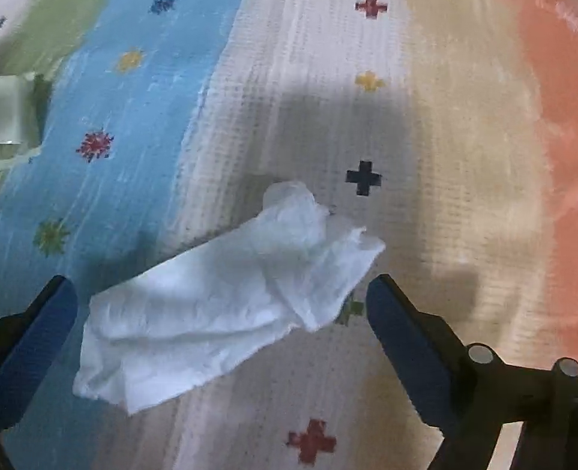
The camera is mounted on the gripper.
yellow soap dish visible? no
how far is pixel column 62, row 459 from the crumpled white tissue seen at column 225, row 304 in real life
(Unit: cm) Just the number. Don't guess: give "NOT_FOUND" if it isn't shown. 11
